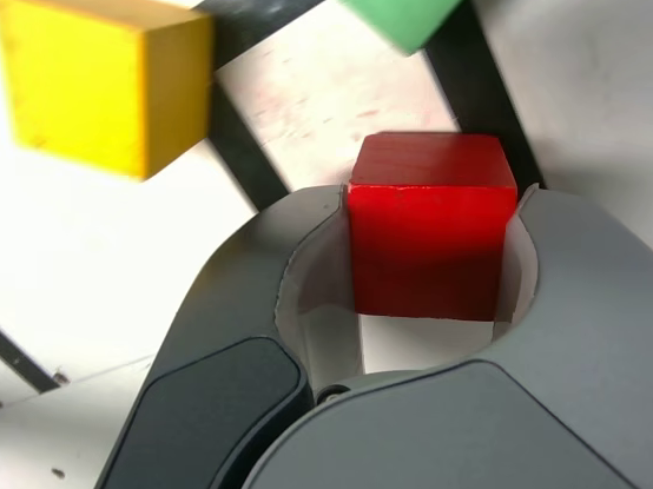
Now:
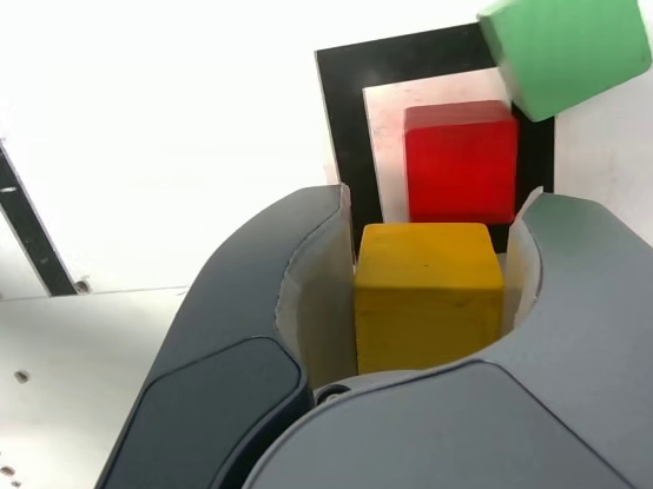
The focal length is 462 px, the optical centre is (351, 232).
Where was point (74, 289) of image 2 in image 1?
[55, 382]
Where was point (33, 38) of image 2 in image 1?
out of view
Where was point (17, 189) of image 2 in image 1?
out of view
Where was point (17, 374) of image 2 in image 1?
[53, 470]
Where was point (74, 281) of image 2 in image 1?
[52, 373]
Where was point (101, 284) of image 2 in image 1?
[76, 371]
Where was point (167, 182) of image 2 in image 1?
[78, 250]
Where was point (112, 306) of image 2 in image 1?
[96, 391]
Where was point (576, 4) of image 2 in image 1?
out of view
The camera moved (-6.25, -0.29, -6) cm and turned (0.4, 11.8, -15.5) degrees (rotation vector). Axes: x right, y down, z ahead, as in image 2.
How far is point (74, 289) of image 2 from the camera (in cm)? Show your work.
Match in image 1: (55, 382)
Lens distortion: small
Corrected for the turn = (55, 382) rotated by (-0.4, -11.8, 15.5) degrees = (-141, 299)
Shift in x = -141 - 74 = -215 px
Pixels from centre = -141 - 351 = -492 px
Depth = (focal length · move right - pixels from centre · move ahead) / shift = (462 · (-6.25) - (-492) · (-6)) / (-215) = (-2887.5 - 2952) / (-215) = -5839.5 / (-215) = 27.2 cm
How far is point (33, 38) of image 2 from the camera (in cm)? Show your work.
Match in image 1: out of view, so can't triangulate
Depth ≈ 20.6 cm
